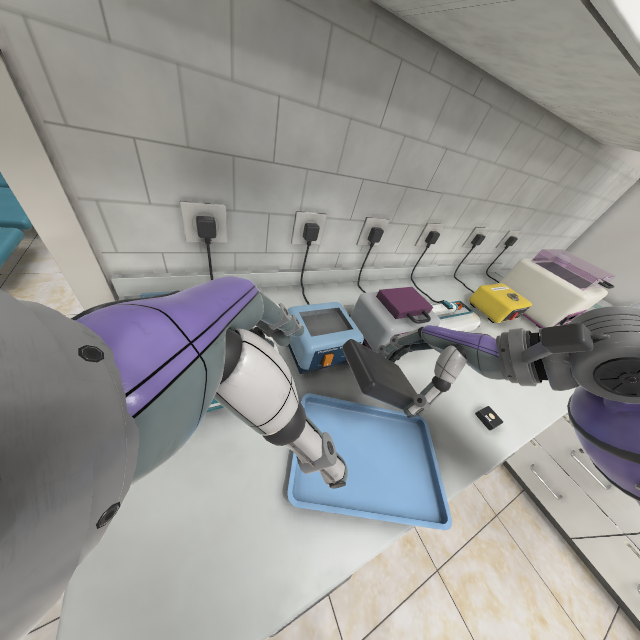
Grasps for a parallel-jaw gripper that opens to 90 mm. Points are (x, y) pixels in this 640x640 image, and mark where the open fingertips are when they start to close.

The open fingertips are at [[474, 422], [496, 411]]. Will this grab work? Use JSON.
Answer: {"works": true}

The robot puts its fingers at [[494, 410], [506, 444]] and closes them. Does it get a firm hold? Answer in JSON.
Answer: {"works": false, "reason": "slips"}

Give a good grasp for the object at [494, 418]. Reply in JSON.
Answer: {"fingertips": [[479, 403], [496, 435]]}

